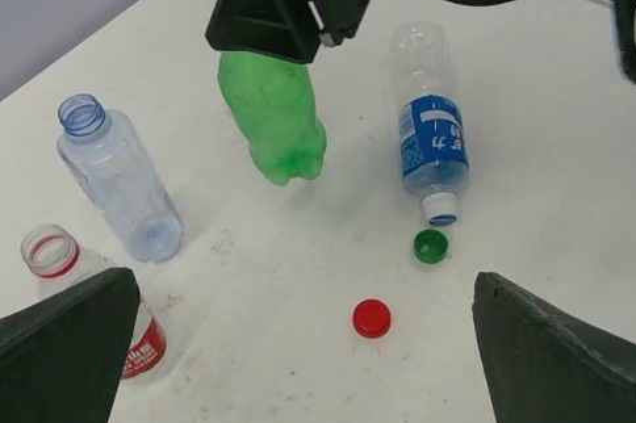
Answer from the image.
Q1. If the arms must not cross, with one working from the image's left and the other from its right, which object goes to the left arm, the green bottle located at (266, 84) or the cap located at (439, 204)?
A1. The green bottle

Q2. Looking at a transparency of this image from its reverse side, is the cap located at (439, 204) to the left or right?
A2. Left

